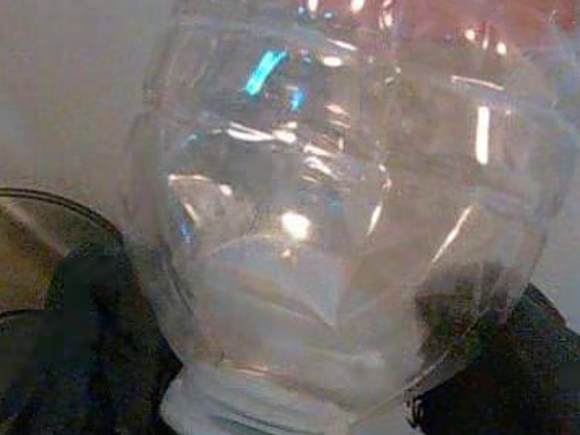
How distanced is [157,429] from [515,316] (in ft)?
0.136

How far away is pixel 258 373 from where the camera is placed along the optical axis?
7.0 cm

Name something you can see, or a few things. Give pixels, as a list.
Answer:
- clear plastic bottle (375, 184)

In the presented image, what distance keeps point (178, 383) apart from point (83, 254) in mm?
21

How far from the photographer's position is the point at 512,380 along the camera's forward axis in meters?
0.071

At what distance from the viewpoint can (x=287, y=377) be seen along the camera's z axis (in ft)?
0.230

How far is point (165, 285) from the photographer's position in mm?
74

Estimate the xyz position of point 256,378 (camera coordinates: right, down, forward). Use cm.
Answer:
(-0.4, 1.7, 7.0)

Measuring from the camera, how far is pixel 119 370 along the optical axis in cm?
6.8

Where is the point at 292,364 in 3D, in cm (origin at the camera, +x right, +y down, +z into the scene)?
(0.0, 1.6, 7.0)

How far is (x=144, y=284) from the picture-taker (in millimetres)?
76

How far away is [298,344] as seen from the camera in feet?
0.228

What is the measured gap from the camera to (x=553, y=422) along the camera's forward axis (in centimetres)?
6.5

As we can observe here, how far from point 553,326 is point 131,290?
0.157ft

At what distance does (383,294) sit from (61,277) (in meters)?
0.038
